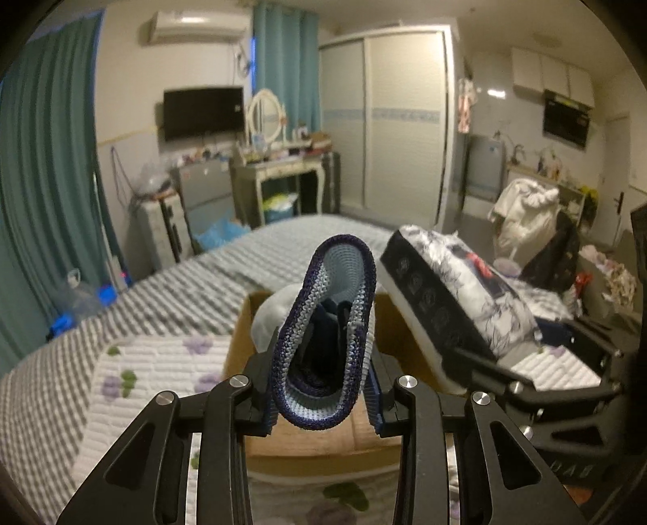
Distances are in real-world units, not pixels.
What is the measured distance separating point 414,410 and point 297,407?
0.123ft

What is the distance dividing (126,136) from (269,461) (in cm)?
207.6

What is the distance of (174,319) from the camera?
1.131ft

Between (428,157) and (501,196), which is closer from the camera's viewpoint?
(501,196)

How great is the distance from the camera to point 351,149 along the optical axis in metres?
2.395

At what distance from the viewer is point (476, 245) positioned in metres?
2.071

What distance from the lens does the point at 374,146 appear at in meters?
2.204

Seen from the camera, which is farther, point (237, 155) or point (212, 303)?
point (237, 155)

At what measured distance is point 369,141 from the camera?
2.207 metres

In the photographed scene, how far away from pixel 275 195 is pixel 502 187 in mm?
2750

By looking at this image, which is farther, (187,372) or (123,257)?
(123,257)

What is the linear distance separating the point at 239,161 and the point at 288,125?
0.732 metres

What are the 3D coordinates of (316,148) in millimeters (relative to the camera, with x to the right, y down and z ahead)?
(-38, -1153, 2140)

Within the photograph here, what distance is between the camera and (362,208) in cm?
263.0

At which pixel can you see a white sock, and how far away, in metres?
(328,335), 0.083 metres

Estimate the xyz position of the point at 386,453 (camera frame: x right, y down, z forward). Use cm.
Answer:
(4.6, 12.5, 13.3)

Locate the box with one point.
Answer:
(401, 326)

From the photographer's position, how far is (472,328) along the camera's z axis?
10.5 centimetres

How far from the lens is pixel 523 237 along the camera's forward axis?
1046mm
